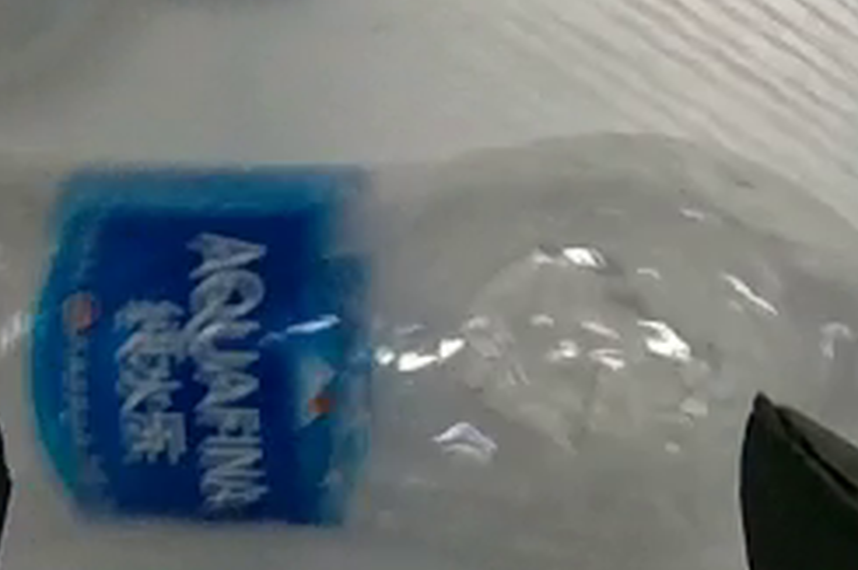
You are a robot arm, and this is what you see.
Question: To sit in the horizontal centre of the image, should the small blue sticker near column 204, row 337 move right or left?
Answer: right

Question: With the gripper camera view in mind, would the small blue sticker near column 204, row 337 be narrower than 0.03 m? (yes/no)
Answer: no

